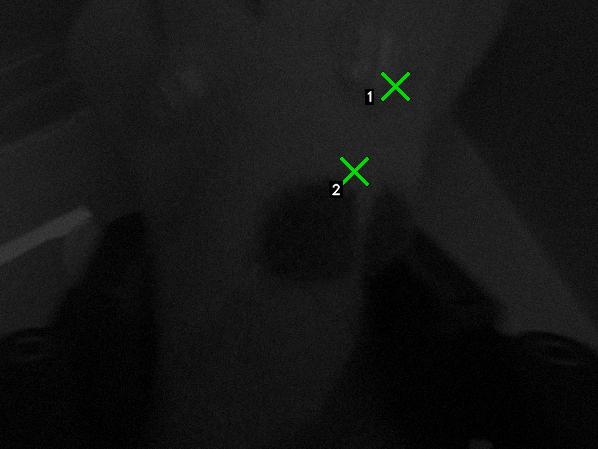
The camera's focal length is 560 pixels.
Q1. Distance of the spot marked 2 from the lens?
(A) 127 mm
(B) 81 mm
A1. (B)

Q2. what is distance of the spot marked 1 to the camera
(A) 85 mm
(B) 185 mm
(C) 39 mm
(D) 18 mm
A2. (A)

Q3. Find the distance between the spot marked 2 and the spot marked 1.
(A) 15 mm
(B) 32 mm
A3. (A)

